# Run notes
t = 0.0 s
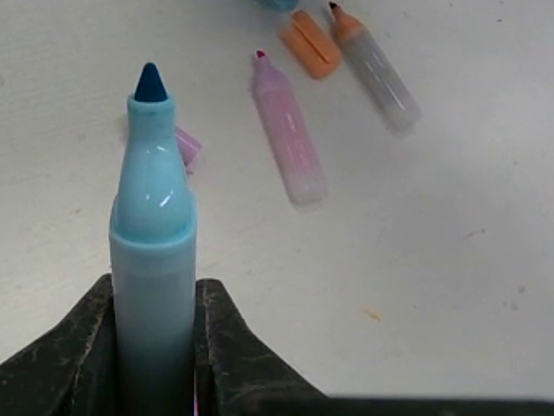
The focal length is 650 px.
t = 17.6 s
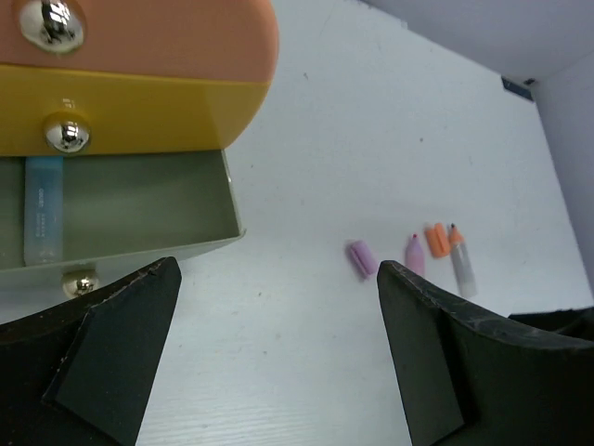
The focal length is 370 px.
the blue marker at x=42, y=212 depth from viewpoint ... 0.260 m
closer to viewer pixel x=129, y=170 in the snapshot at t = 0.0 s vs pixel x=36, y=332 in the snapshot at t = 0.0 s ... pixel x=129, y=170 in the snapshot at t = 0.0 s
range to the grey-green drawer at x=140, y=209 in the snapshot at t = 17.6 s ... 0.305 m
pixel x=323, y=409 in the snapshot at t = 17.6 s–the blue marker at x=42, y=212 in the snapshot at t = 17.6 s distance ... 0.302 m
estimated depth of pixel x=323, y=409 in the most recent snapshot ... 0.359 m
